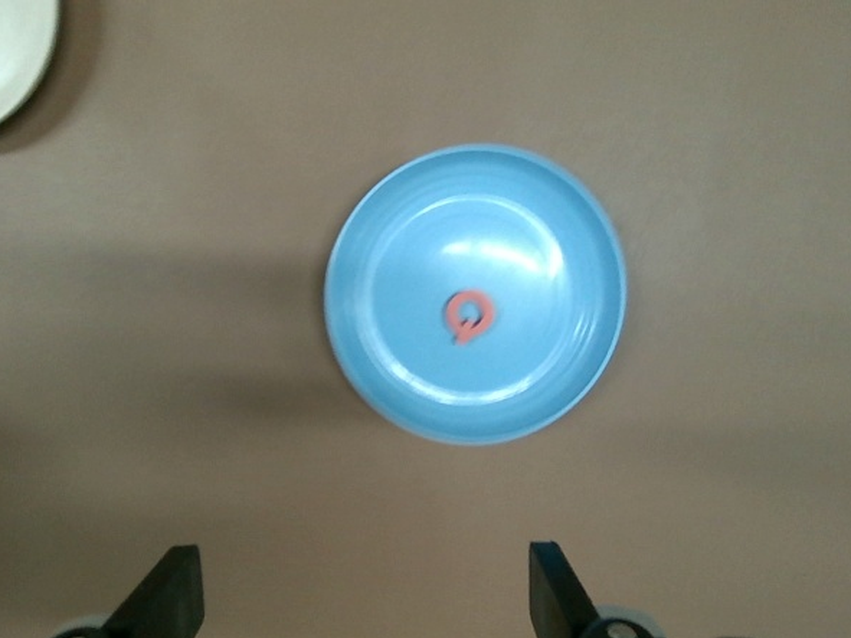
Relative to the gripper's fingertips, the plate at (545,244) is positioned 0.109 m right, 0.105 m up and 0.226 m forward.
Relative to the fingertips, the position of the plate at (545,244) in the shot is higher.
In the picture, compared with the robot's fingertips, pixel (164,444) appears higher.
